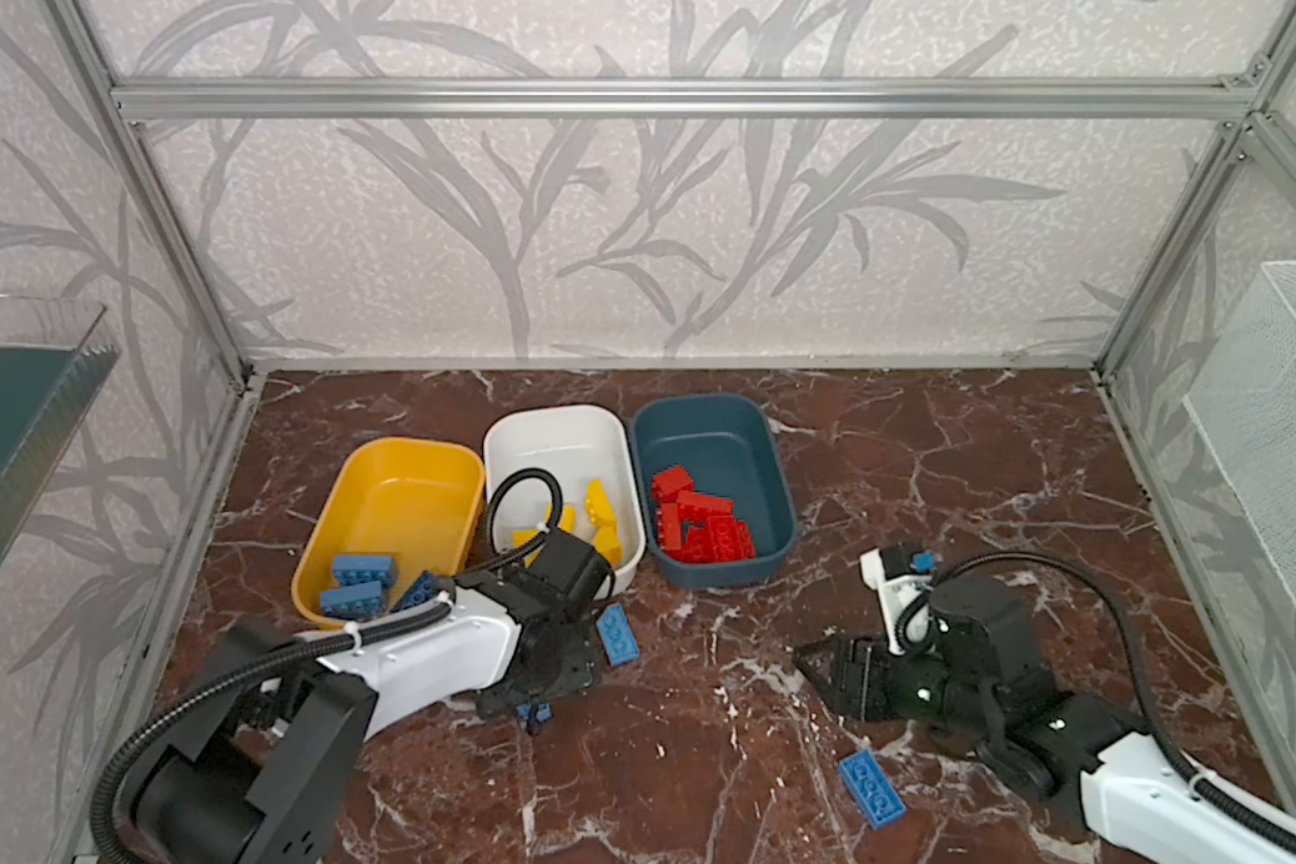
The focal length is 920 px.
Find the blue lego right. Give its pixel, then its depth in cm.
(862, 770), 86.7 cm
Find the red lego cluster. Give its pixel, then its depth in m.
(696, 527), 1.038 m
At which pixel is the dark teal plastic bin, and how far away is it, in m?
(732, 443), 1.136 m
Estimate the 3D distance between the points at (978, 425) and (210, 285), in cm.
98.3
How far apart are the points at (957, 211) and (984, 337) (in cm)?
22.0
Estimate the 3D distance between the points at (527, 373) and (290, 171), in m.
0.38
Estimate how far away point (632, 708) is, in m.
0.93
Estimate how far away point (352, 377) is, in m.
1.23
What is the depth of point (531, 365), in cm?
126.3
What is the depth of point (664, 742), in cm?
90.2
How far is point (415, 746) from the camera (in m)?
0.90
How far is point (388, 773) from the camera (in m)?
0.89
